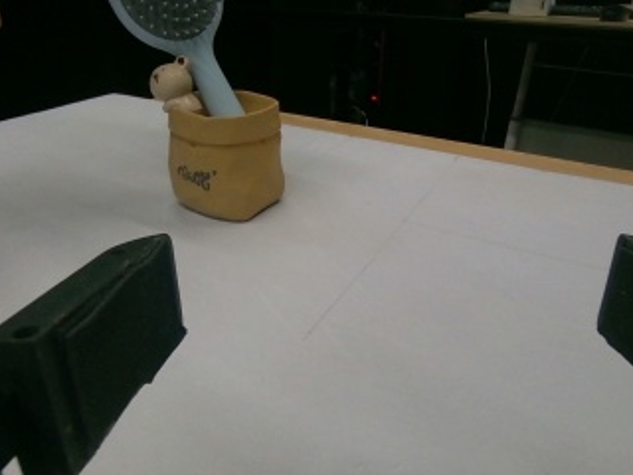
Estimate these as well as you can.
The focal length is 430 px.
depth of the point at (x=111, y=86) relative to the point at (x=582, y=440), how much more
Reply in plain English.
The gap is 1206 millimetres.

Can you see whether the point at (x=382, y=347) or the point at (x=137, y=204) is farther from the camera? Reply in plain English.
the point at (x=137, y=204)

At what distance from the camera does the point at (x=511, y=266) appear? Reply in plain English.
The point at (x=511, y=266) sits about 258 millimetres away.

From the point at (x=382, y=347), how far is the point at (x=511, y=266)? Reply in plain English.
My estimate is 109 millimetres.

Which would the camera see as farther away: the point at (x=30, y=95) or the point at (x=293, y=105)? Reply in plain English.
The point at (x=293, y=105) lies farther out.

